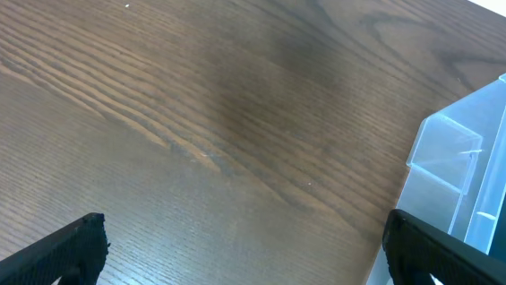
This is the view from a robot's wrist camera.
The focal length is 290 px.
Query: How far forward, along the gripper's axis, is the container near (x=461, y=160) from the tips of the jaws?
A) 0.308 m B) 0.451 m C) 0.210 m
Result: C)
Query: Tell me which way, left or right, the TCP should go for the container.
A) left B) right
Result: B)
